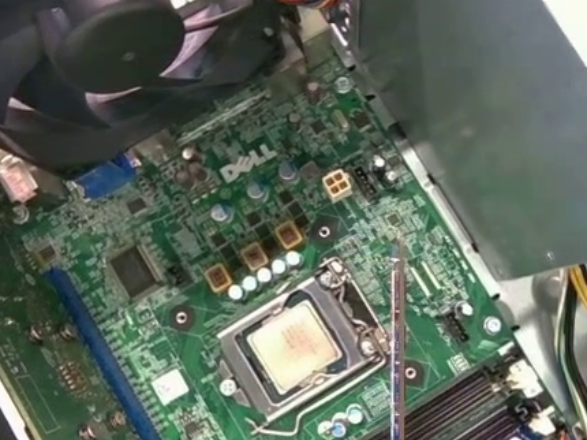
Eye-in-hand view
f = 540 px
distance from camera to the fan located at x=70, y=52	14 cm
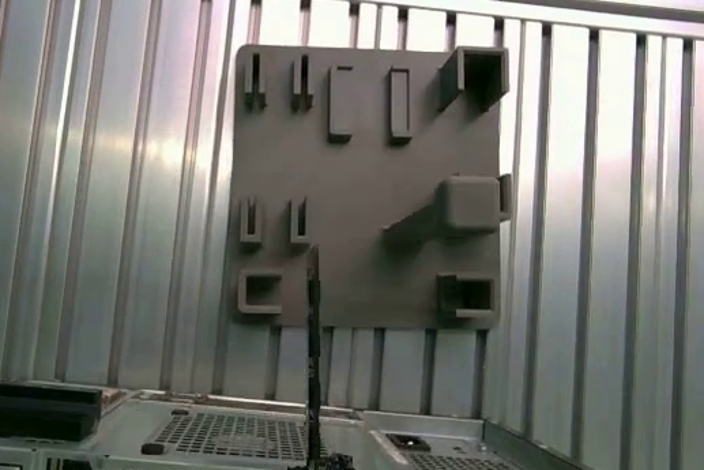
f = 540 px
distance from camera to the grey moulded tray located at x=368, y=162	41 cm
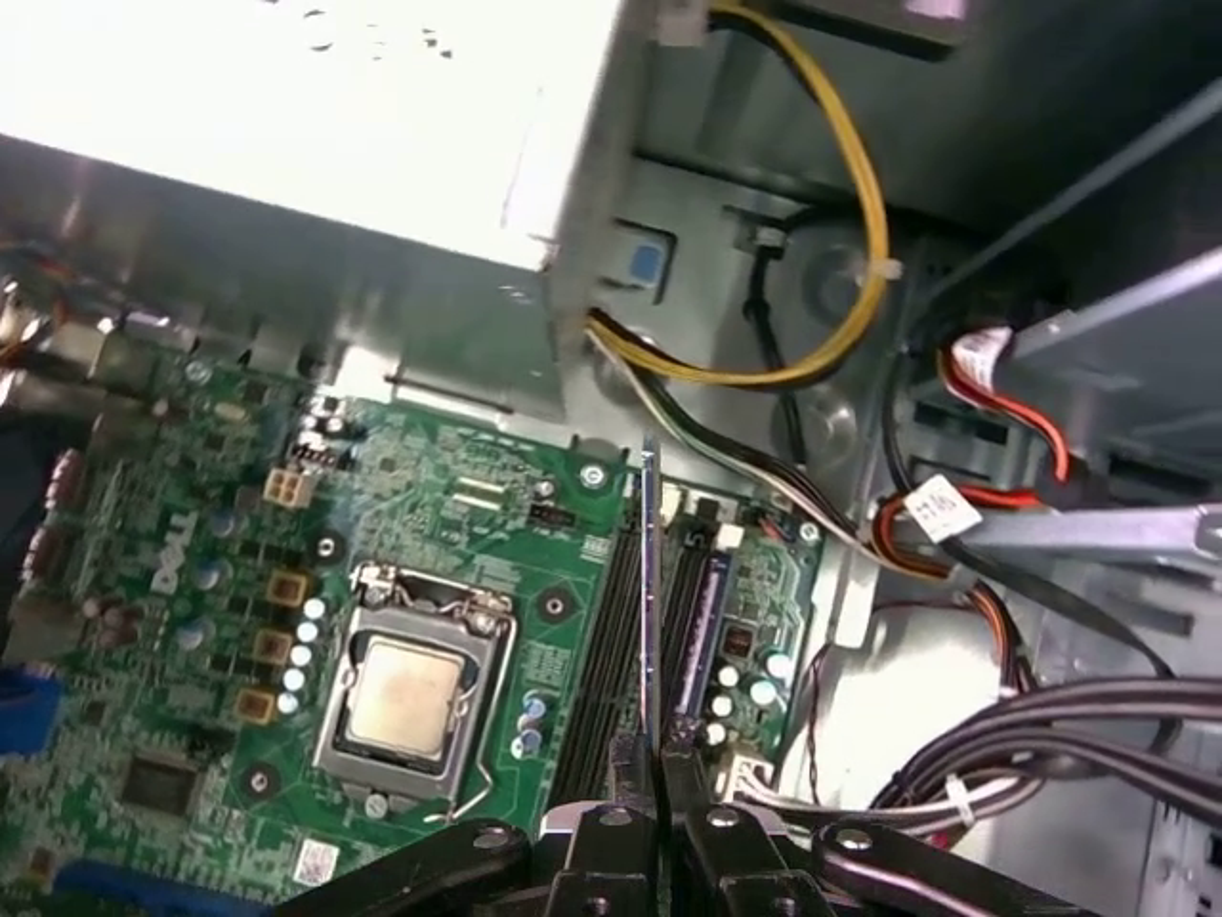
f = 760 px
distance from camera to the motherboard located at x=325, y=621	24 cm
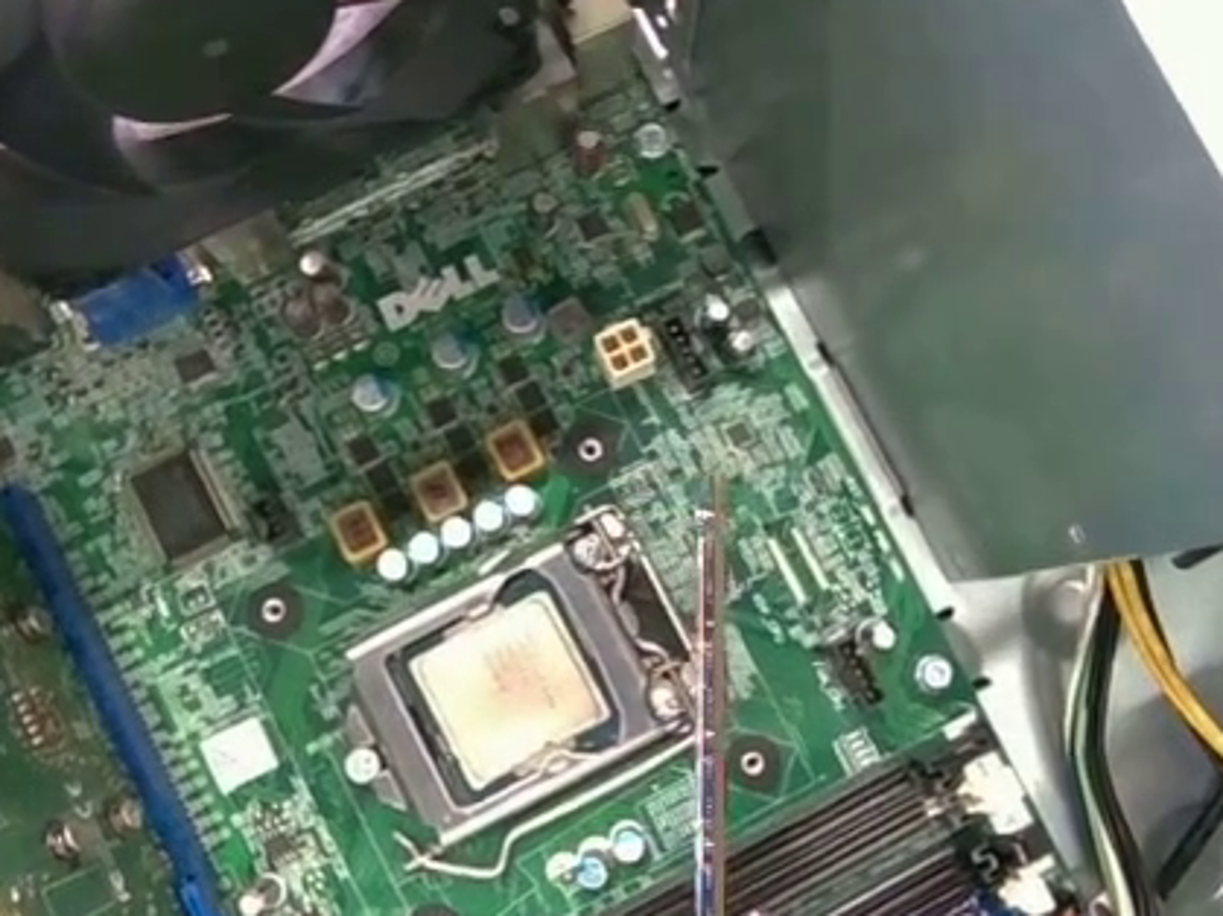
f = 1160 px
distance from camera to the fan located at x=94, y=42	15 cm
